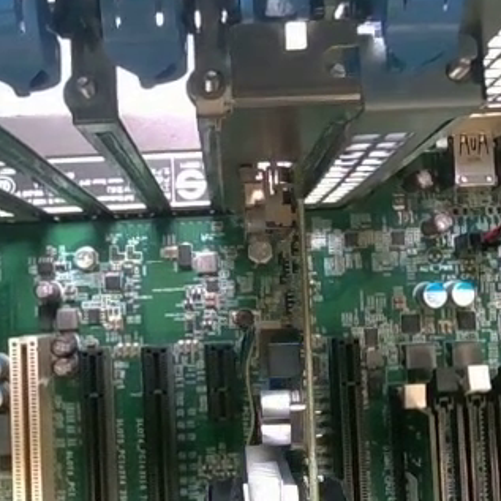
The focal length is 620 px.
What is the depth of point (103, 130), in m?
0.109
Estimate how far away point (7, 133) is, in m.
0.109
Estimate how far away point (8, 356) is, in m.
0.207
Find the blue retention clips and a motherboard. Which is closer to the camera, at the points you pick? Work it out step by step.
Blue retention clips: pixel (141, 11), depth ≈ 8.8 cm
Motherboard: pixel (150, 290), depth ≈ 21.0 cm
Compare the depths: 8.8 < 21.0
Closer: blue retention clips
